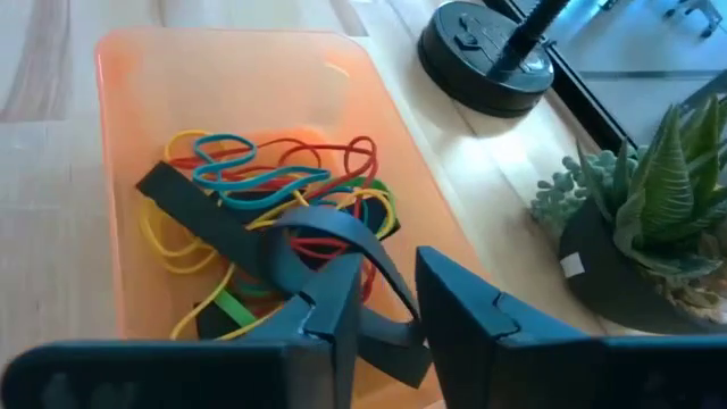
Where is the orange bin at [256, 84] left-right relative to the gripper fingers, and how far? 7 centimetres left
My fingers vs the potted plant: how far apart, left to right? 12 centimetres right
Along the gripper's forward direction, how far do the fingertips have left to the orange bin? roughly 13 centimetres
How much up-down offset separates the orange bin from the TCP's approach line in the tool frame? 4 centimetres up
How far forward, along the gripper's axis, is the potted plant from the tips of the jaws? roughly 8 centimetres
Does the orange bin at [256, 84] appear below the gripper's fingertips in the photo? no
